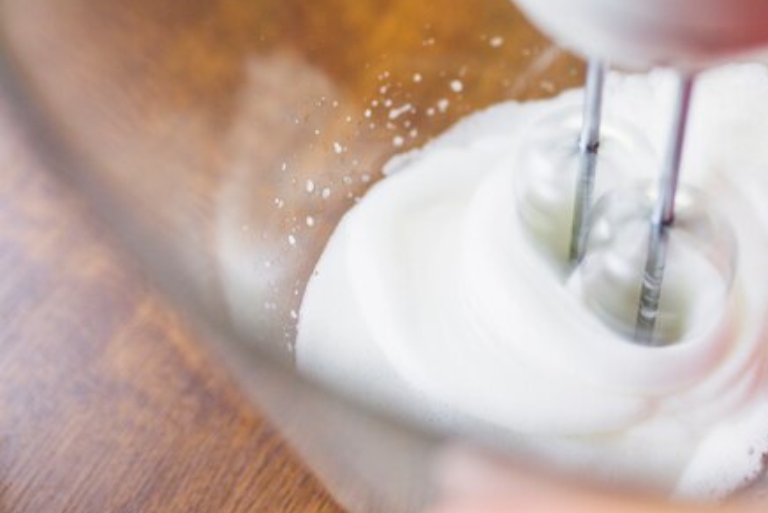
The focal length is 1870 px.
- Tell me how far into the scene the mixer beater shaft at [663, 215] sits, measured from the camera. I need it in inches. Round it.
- 30 in
